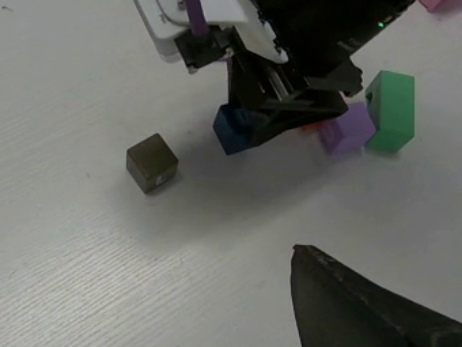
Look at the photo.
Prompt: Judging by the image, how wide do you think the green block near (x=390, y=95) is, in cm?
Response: 3.4 cm

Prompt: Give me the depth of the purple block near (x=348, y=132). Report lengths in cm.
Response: 42.0 cm

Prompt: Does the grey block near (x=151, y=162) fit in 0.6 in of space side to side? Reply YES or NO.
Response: NO

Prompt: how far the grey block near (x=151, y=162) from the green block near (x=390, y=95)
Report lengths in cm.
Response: 20.8 cm

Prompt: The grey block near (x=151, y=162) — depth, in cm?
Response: 39.6 cm

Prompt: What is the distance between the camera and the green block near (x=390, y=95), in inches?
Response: 17.2 in

